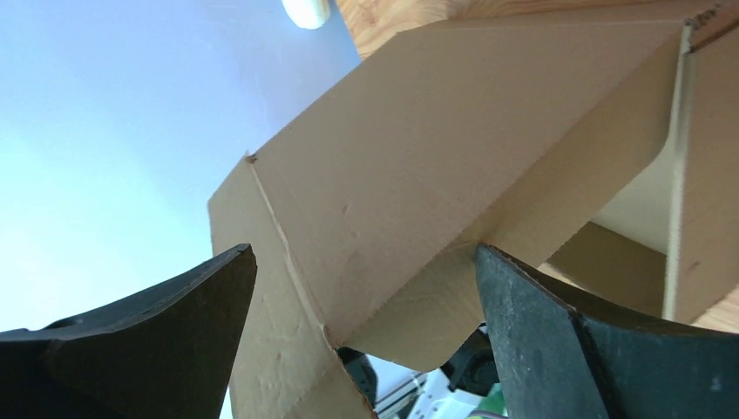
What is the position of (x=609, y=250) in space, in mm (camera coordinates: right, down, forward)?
(193, 34, 293)

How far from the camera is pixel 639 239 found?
28.7cm

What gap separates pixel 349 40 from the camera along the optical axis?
0.67 metres

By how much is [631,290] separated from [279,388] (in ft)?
0.84

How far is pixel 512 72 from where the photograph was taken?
178mm

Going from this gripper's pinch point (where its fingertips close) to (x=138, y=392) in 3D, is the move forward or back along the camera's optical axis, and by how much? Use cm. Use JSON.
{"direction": "back", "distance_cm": 7.9}

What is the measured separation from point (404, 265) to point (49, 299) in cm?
73.3

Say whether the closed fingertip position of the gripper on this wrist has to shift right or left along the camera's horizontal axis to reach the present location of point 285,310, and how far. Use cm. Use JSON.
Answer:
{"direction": "left", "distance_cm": 3.0}

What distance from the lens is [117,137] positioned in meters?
0.60

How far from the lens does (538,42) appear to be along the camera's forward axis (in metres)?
0.18

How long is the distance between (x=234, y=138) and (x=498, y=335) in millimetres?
623

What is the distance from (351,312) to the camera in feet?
0.46

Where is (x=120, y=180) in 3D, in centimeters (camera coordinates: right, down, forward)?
(-40.5, -4.5, 61.2)

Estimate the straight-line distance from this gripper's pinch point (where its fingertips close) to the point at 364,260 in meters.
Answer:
0.007

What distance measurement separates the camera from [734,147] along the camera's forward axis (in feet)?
0.53

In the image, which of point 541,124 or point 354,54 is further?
point 354,54

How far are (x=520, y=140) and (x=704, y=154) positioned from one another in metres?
0.08

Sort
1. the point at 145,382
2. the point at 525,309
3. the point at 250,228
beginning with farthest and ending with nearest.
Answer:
the point at 250,228 → the point at 525,309 → the point at 145,382

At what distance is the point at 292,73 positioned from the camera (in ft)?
2.16

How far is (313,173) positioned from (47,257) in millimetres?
624

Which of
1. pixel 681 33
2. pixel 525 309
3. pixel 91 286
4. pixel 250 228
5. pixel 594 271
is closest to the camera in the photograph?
pixel 525 309

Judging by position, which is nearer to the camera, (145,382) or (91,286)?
(145,382)

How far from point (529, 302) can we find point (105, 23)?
710 millimetres

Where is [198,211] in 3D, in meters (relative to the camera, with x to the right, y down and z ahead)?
(-0.296, 0.008, 0.659)

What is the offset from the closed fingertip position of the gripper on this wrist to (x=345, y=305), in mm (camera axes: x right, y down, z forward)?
(-2, 20, -7)

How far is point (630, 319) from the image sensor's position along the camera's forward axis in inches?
2.85
